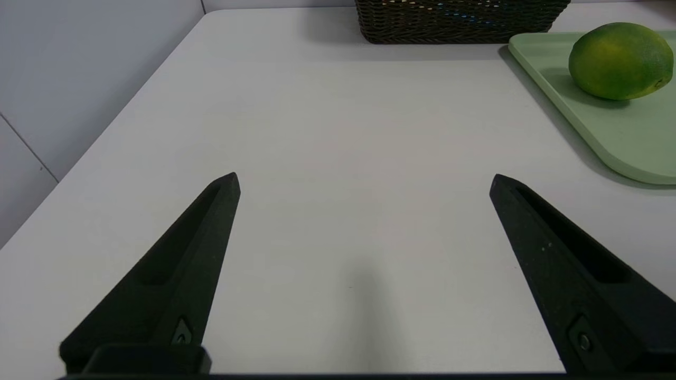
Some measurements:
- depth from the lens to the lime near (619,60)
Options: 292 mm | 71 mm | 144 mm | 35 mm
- 292 mm
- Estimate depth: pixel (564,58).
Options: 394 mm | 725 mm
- 394 mm
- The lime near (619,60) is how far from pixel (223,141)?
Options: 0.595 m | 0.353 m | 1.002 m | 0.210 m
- 0.353 m
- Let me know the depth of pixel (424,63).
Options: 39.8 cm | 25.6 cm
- 39.8 cm
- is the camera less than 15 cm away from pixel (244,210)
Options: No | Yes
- No
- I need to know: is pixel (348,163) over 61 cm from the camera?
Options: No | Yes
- No
